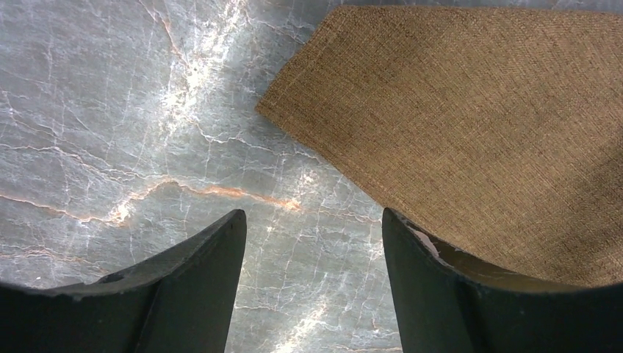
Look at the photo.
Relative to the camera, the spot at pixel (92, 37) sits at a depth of 0.137 m.
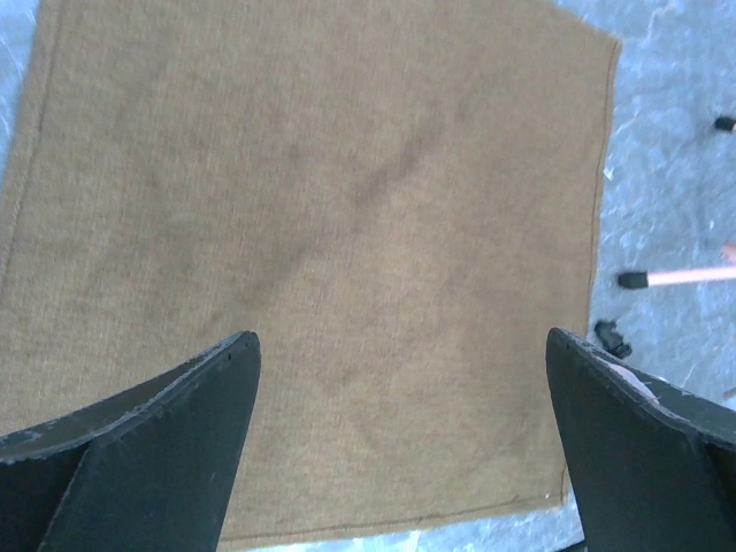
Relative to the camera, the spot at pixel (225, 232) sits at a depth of 0.328 m.
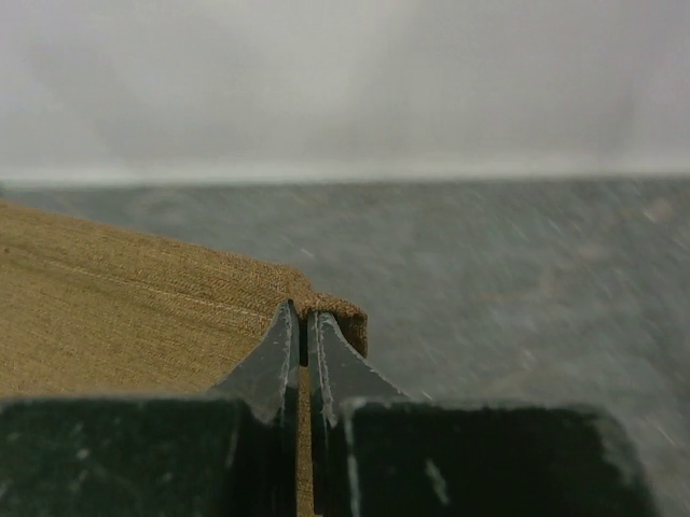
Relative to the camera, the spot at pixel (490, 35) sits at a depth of 0.494 m.
